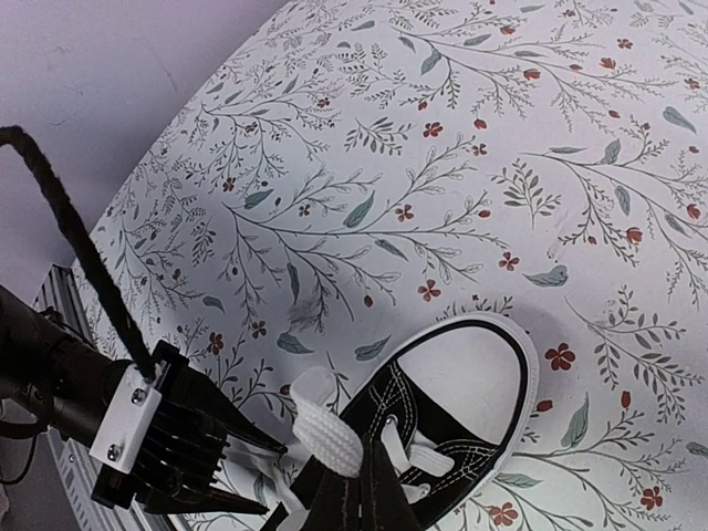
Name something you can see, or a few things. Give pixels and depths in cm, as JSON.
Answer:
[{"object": "toe cap", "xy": [465, 376], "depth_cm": 16.9}]

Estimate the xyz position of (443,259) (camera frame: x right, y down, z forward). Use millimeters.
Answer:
(57, -2, 244)

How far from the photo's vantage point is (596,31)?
26.2cm

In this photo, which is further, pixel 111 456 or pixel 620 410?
pixel 620 410

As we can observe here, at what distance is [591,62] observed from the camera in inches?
9.92

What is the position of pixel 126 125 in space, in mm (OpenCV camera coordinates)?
(-372, -223, 506)

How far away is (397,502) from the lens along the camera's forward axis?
0.209ft

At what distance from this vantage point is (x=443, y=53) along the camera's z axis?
1.053 feet

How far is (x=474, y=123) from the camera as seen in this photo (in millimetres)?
276

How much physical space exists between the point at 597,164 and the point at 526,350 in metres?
0.152

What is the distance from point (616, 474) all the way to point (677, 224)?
0.160 m

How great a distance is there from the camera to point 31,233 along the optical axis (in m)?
0.462

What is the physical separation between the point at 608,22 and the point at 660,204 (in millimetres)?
213

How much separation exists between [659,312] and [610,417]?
0.227 feet

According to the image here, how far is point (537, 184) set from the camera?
0.236m

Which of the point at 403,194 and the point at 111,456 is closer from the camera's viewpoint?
the point at 111,456

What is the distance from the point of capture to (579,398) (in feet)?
0.581
